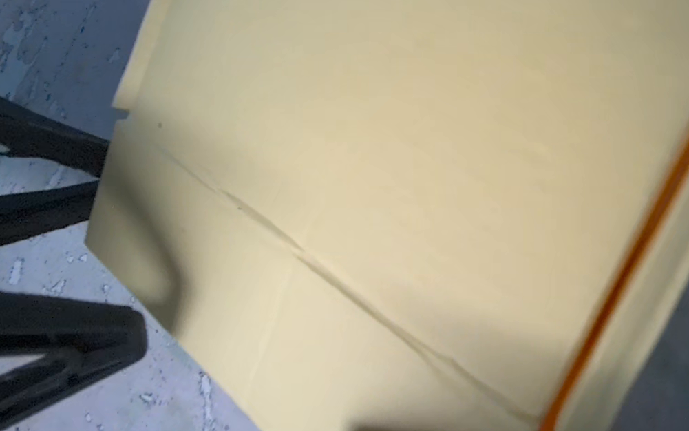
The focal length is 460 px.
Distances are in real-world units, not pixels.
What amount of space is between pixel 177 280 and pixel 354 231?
0.060 metres

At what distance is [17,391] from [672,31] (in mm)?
154

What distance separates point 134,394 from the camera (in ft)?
0.674

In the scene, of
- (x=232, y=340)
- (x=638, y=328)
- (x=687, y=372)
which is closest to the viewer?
(x=638, y=328)

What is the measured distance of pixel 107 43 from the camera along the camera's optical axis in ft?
0.839

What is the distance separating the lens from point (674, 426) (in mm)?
95

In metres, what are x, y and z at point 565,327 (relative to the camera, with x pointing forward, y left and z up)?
(0.075, -0.038, -0.018)

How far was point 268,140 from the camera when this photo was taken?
0.397ft

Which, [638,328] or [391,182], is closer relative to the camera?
[638,328]

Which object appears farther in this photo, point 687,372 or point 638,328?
point 687,372

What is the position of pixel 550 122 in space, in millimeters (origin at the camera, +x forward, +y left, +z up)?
(79, -38, 16)

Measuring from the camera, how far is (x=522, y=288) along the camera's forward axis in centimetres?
8.0

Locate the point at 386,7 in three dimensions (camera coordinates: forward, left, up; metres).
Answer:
(0.103, -0.010, 0.044)

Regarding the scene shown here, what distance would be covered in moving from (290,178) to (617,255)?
74 mm

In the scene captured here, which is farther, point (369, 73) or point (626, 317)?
point (369, 73)

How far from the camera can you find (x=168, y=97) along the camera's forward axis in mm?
147

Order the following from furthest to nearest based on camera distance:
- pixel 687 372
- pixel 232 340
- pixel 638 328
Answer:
1. pixel 232 340
2. pixel 687 372
3. pixel 638 328

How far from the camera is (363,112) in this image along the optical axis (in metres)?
0.104

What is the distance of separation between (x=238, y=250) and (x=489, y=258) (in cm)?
6.6

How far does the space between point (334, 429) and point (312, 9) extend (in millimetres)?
91

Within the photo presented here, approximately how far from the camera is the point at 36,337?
12.0cm

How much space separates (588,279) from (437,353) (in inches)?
1.25

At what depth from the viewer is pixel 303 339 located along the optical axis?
0.109 meters
